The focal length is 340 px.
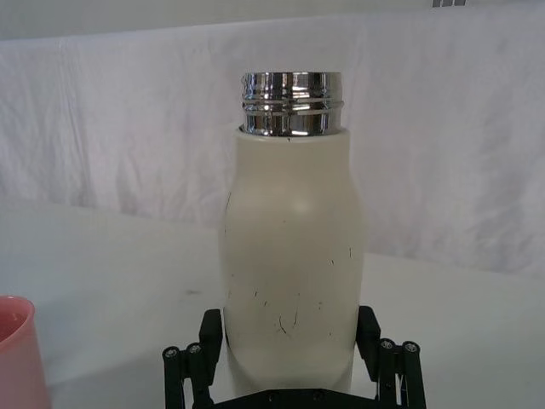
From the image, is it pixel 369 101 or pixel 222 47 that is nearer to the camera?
pixel 369 101

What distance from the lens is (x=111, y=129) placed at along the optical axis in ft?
2.056

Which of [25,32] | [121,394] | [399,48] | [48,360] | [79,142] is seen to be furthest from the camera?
[25,32]

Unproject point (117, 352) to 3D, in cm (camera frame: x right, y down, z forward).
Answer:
(-13.9, 12.6, 29.5)

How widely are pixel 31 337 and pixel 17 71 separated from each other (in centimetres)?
67.0

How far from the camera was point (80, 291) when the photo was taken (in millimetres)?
382

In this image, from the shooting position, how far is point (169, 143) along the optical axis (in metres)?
0.591

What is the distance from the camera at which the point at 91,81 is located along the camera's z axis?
1.991ft

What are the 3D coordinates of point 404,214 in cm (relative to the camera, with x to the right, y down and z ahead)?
(18.9, 0.6, 48.7)

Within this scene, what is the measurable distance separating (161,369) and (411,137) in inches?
15.78

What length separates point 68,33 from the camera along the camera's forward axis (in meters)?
0.873

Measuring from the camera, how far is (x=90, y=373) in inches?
10.75

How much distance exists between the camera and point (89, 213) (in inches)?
24.33

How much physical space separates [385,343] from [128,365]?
0.754ft

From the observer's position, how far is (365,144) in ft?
1.551

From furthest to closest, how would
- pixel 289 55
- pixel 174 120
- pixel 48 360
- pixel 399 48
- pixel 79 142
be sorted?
pixel 79 142, pixel 174 120, pixel 289 55, pixel 399 48, pixel 48 360

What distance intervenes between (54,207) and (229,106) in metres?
0.412

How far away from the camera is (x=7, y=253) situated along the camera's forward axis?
0.472 m

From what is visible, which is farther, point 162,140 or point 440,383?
point 162,140

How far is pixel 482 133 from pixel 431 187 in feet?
0.299

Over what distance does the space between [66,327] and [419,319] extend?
347 mm

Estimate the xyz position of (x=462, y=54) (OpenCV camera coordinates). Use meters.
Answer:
(0.227, -0.188, 0.402)

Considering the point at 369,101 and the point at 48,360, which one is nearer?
the point at 48,360
